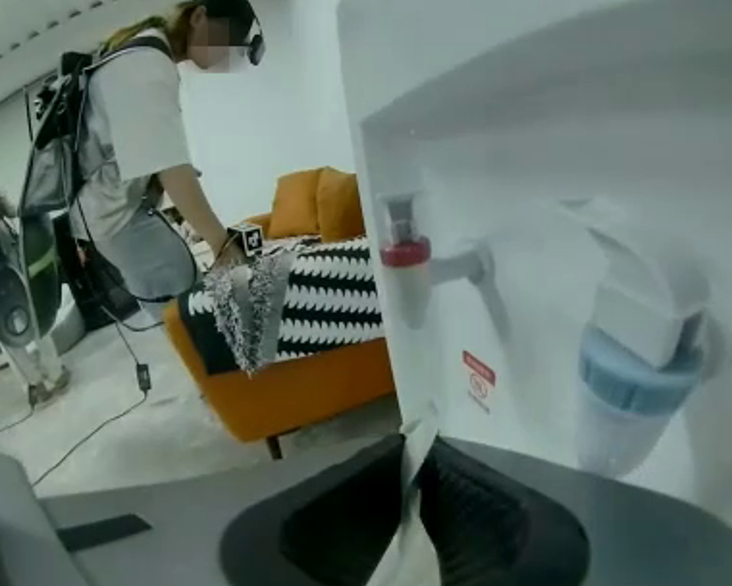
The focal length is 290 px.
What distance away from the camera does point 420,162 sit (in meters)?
0.173

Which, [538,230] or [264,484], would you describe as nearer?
[264,484]

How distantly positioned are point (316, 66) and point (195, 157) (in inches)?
59.39

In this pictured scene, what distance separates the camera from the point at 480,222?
139 mm

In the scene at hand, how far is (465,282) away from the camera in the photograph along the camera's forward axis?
0.555 feet

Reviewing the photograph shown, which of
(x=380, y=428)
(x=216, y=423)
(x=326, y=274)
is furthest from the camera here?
(x=216, y=423)

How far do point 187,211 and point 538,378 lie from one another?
0.806 m

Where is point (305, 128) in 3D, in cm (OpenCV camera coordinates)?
(-52.4, -131.9, 219.3)

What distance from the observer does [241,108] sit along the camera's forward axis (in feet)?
7.500

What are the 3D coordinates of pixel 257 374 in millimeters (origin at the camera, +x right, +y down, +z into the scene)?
(-237, 173, 611)

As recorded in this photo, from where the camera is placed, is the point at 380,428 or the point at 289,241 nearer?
the point at 380,428

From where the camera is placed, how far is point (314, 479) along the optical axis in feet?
0.246

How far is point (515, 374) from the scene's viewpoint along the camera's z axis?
147mm

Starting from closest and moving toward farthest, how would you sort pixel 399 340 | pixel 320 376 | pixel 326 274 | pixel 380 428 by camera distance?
pixel 399 340 → pixel 326 274 → pixel 320 376 → pixel 380 428

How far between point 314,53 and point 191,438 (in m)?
2.023

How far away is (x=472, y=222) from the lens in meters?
0.145

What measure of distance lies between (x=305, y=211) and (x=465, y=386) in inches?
69.48

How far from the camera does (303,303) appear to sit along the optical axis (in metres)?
0.575

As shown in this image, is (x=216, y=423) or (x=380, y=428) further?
(x=216, y=423)

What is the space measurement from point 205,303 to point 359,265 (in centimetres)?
31.1

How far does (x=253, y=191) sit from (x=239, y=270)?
228.6cm

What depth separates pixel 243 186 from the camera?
2517 mm

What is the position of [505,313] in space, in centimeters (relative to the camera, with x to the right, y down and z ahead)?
(7.3, 1.1, 14.1)
